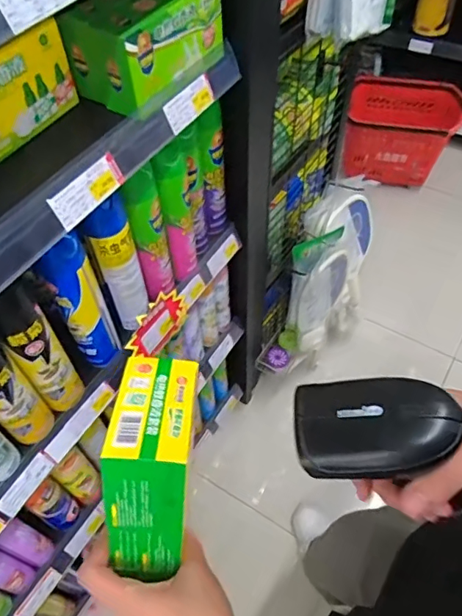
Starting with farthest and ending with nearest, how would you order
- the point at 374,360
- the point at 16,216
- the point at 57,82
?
the point at 374,360 > the point at 57,82 > the point at 16,216

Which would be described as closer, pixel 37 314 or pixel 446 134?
pixel 37 314

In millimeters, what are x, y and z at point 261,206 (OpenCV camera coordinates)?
(64, -213, 1044)

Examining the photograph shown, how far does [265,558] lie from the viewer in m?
1.285

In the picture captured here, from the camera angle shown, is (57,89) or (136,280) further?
(136,280)

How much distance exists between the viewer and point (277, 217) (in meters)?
1.147

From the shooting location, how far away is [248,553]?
50.56 inches

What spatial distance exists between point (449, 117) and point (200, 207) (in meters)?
1.586

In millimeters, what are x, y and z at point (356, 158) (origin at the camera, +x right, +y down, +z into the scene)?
(525, -626, 2095)

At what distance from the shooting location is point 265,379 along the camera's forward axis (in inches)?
66.01

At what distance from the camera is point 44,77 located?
57.9cm

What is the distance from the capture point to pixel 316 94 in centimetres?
104.7

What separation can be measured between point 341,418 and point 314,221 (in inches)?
42.44

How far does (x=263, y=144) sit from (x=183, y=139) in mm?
217

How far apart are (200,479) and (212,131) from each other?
1.020 meters

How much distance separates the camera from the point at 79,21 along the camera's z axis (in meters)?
0.553

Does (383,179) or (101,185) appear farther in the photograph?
(383,179)

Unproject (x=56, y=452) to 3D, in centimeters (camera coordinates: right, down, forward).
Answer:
(-26.8, 22.3, 74.4)

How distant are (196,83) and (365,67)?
1834 millimetres

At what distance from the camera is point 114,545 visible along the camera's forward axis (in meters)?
0.386

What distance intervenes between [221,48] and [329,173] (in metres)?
0.697

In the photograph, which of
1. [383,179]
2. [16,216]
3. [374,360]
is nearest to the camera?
[16,216]

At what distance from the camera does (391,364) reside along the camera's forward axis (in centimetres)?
182.6
